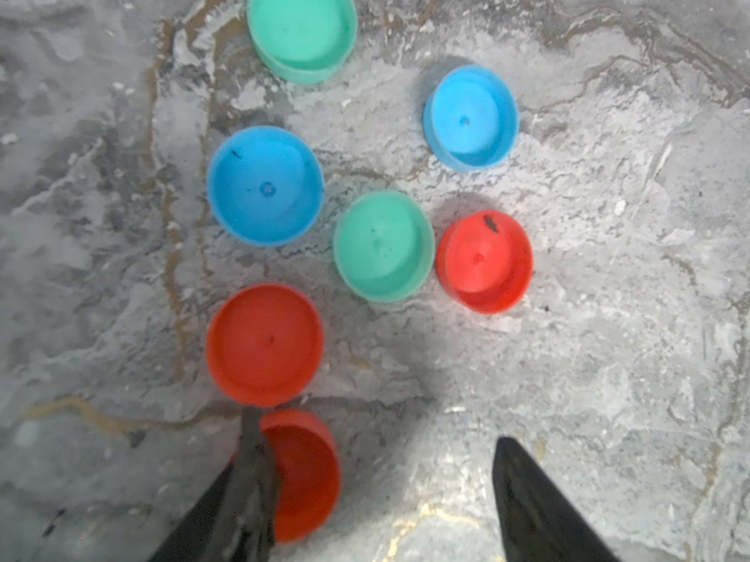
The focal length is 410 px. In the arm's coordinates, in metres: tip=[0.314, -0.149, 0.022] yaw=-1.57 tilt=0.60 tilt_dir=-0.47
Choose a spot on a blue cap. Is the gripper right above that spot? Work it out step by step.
Blue cap: at (470, 113)
Where the gripper would land: (369, 439)
Error right in the picture: about 0.028 m
Error up in the picture: about 0.083 m
Picture right, in the arm's axes = (cos(yaw), sin(yaw)) = (cos(-1.57), sin(-1.57)) = (0.001, -1.000)
Picture up, in the arm's axes = (-sin(yaw), cos(yaw)) = (1.000, 0.001)
Move = error right * picture right + error up * picture up = 0.028 * (0.001, -1.000) + 0.083 * (1.000, 0.001) = (0.083, -0.028) m
Goal = tip + move = (0.314, -0.149) + (0.083, -0.028) = (0.397, -0.177) m
Distance to move = sqrt(0.083^2 + (-0.028)^2) = 0.088 m
Lined up (within 0.02 m)? 0.088 >= 0.02, so no
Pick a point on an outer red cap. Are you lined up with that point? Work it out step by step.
Outer red cap: at (486, 249)
Where the gripper would land: (369, 439)
Error right in the picture: about 0.032 m
Error up in the picture: about 0.047 m
Picture right, in the arm's axes = (cos(yaw), sin(yaw)) = (cos(-1.57), sin(-1.57)) = (0.001, -1.000)
Picture up, in the arm's axes = (-sin(yaw), cos(yaw)) = (1.000, 0.001)
Move = error right * picture right + error up * picture up = 0.032 * (0.001, -1.000) + 0.047 * (1.000, 0.001) = (0.047, -0.032) m
Goal = tip + move = (0.314, -0.149) + (0.047, -0.032) = (0.361, -0.181) m
Distance to move = sqrt(0.047^2 + (-0.032)^2) = 0.057 m
Lined up (within 0.02 m)? 0.057 >= 0.02, so no
